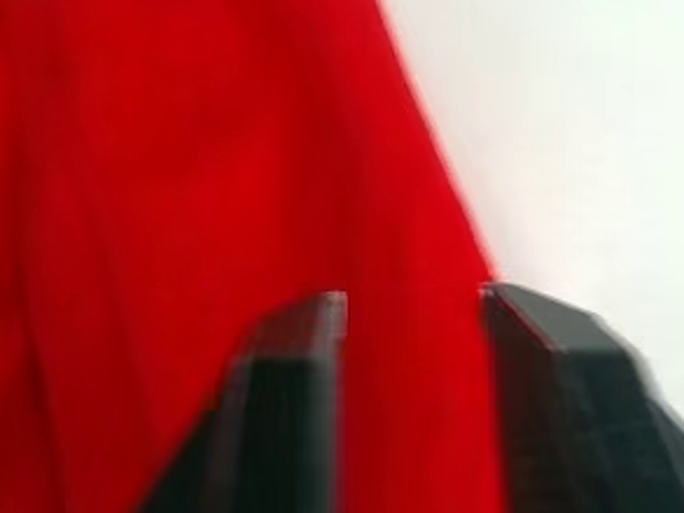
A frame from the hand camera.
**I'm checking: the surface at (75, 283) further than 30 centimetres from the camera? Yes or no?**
No.

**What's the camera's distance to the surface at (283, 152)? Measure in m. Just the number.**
0.164

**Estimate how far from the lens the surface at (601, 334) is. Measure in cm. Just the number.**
7.8

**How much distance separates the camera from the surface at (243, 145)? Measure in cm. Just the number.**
16.5

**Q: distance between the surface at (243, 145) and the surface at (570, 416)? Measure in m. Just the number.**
0.107

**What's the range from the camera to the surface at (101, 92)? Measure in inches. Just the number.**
6.7

